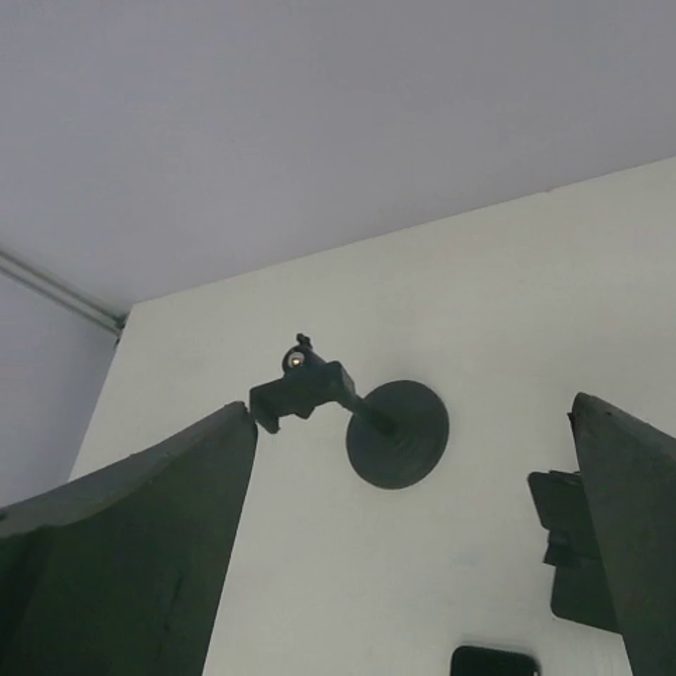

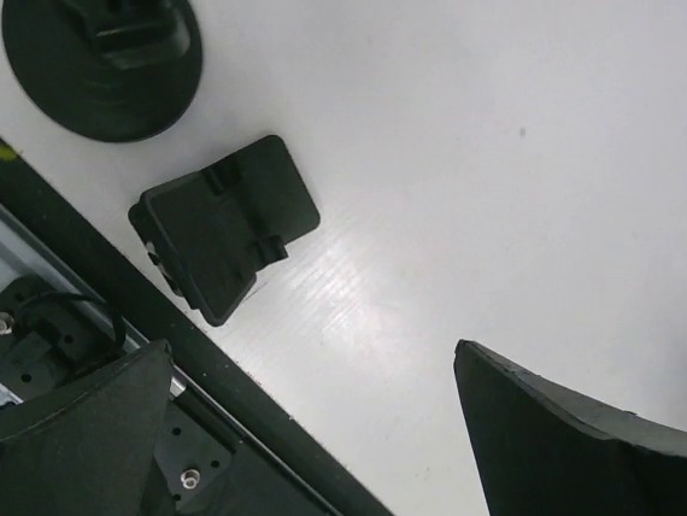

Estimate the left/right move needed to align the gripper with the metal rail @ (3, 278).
left by 20.9 cm
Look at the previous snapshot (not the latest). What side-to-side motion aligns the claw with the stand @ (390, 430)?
left by 2.6 cm
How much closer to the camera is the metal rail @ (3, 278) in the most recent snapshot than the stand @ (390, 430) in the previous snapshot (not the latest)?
23.1 cm
